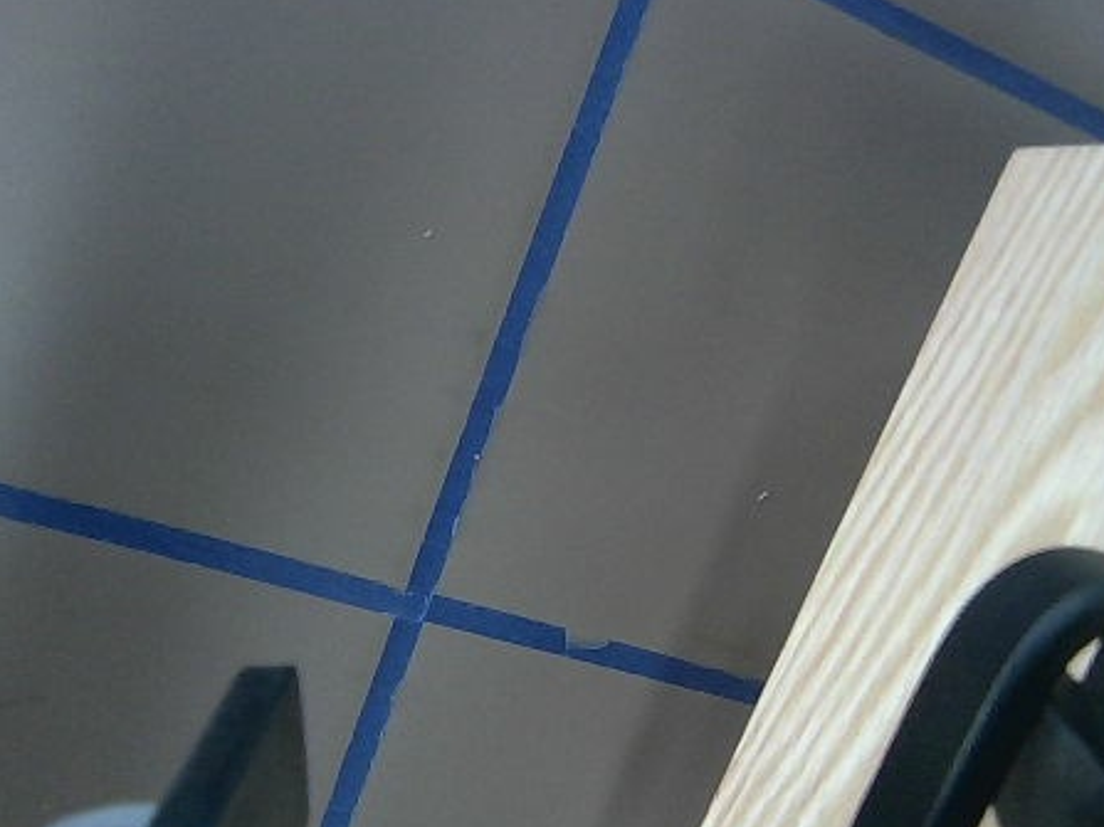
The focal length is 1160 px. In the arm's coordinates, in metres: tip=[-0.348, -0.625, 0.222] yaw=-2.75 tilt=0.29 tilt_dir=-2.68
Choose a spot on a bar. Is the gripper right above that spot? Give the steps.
Bar: at (991, 766)
Where the gripper would land: (417, 418)
Gap right in the picture ≈ 0.030 m
Gap up in the picture ≈ 0.002 m
Picture right, in the arm's axes = (cos(yaw), sin(yaw)) = (cos(-2.75), sin(-2.75)) = (-0.924, -0.382)
Picture up, in the arm's axes = (-sin(yaw), cos(yaw)) = (0.382, -0.924)
Move = gap right * picture right + gap up * picture up = 0.030 * (-0.924, -0.382) + 0.002 * (0.382, -0.924) = (-0.027, -0.013) m
Target = tip + move = (-0.348, -0.625) + (-0.027, -0.013) = (-0.375, -0.638) m
Length of the move = sqrt((-0.027)^2 + (-0.013)^2) = 0.030 m
Lined up (within 0.02 m)? 0.030 >= 0.02, so no
